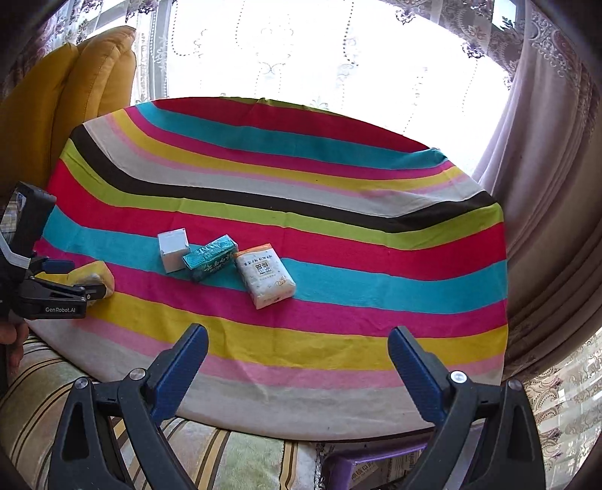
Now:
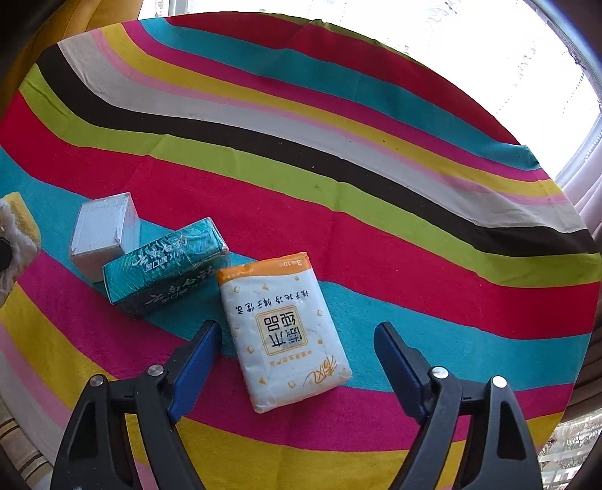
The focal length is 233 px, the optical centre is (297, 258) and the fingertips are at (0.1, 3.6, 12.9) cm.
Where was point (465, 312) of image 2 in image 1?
[375, 266]
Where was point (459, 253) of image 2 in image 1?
[370, 237]
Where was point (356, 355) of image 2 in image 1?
[302, 286]
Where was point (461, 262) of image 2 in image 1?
[371, 241]
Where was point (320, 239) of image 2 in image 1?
[277, 241]
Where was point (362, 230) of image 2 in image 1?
[301, 234]
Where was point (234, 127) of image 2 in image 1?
[220, 190]
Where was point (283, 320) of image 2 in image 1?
[263, 265]
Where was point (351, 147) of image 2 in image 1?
[293, 190]
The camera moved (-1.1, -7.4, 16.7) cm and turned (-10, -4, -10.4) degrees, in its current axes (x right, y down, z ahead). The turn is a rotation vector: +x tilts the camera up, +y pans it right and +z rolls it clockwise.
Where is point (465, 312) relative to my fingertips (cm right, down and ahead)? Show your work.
Same point in image 1: (375, 266)
Lens distortion: too large to triangulate
Depth ≈ 17.3 cm
Right of the camera ≈ 15.9 cm
Down from the camera ≈ 5.1 cm
From the fingertips = (right, down, depth) - fingertips = (15.9, 5.1, 17.3) - (0.1, 3.6, 12.9) = (15.8, 1.5, 4.4) cm
Would the fingertips close on that exact spot? no
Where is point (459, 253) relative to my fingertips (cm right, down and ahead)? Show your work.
Same point in image 1: (370, 237)
Lens distortion: too large to triangulate
Depth ≈ 20.9 cm
Right of the camera ≈ 17.7 cm
Down from the camera ≈ -0.5 cm
From the fingertips = (right, down, depth) - fingertips = (17.7, -0.5, 20.9) - (0.1, 3.6, 12.9) = (17.6, -4.1, 8.0) cm
Would the fingertips close on that exact spot? no
